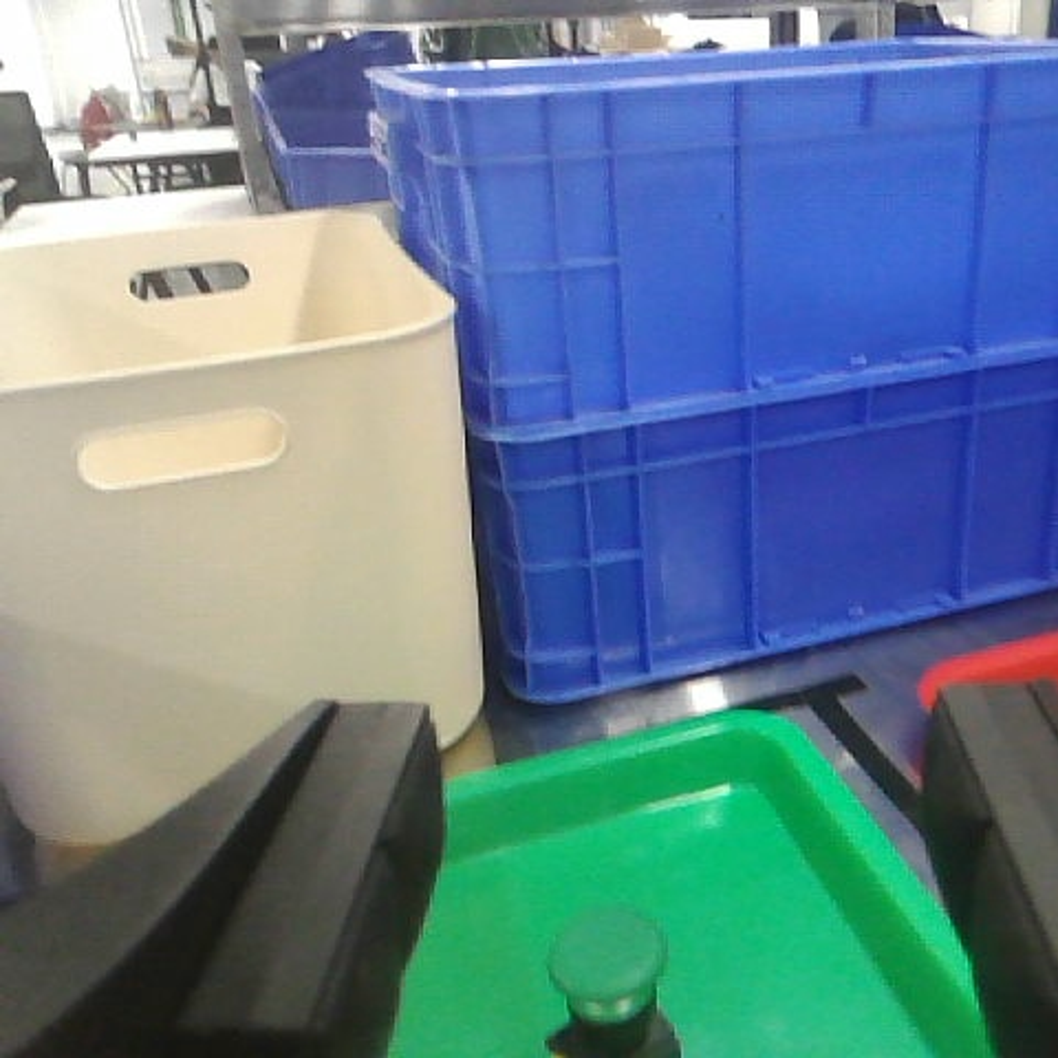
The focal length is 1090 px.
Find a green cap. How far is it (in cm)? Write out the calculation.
Position in the image: (609, 953)
Endpoints: (549, 966), (662, 966)
Span in the image = 662 - 549 = 113 px
True span ~ 3.5 cm
Depth = focal length * true span / span in the image = 1090 * 3.5 / 113 = 33.8 cm
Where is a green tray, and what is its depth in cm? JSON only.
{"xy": [717, 825], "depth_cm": 50.8}
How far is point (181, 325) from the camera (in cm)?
74.9
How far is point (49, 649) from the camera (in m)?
0.46
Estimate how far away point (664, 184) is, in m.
0.52
